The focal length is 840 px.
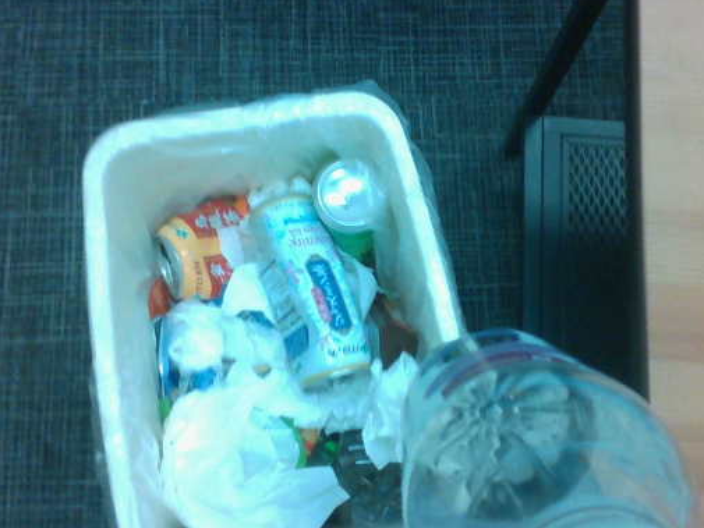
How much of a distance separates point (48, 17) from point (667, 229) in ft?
3.197

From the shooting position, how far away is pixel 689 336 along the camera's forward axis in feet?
1.503

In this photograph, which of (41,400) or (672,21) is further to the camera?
(41,400)

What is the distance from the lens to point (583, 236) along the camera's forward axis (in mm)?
1107

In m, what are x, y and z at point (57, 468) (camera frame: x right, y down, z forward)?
(-0.352, 0.246, 1.038)

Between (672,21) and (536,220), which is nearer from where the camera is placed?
(672,21)

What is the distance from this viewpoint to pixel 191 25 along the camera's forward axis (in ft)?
3.876

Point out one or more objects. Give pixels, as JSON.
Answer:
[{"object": "trash bin", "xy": [108, 347]}]

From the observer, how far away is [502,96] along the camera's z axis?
117.7cm

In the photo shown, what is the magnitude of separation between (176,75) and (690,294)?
0.864 m

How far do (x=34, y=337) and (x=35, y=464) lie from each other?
0.154m

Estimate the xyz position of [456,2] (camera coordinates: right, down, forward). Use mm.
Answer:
(150, -376, 1207)

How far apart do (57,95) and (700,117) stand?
35.50 inches

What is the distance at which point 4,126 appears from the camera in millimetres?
1139

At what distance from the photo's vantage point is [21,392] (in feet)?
3.468

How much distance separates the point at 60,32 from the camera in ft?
3.849

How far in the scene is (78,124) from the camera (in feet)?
3.748
